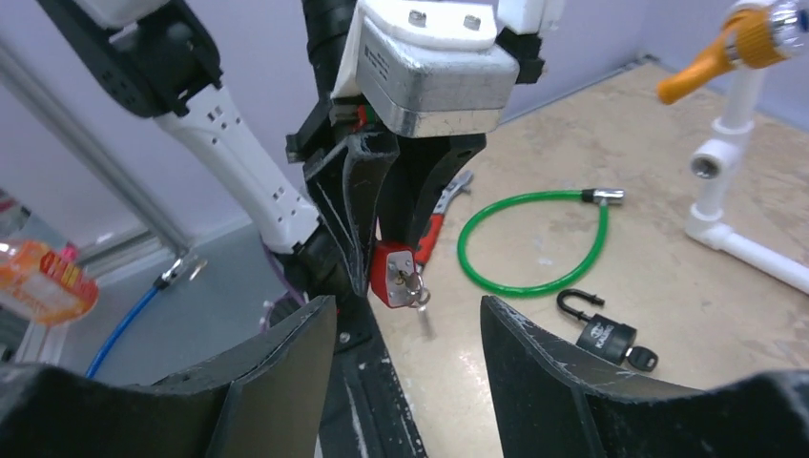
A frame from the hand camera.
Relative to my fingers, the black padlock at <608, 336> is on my right.
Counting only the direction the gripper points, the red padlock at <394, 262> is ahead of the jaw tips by 6.1 centimeters.
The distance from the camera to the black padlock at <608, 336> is 46.1 centimeters.
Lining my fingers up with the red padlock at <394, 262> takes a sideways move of 0.8 centimeters to the left.
